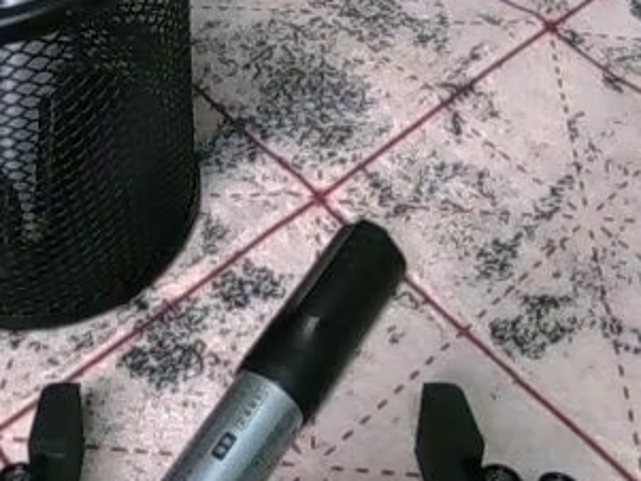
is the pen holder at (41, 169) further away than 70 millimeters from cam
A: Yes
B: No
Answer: A
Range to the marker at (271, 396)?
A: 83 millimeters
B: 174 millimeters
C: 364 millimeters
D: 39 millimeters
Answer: B
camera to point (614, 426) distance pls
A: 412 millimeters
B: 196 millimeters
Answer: B
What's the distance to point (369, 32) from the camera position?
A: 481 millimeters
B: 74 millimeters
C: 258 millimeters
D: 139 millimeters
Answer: C
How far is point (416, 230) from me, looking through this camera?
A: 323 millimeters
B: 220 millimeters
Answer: B
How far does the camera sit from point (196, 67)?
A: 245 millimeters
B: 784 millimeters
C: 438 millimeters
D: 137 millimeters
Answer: A
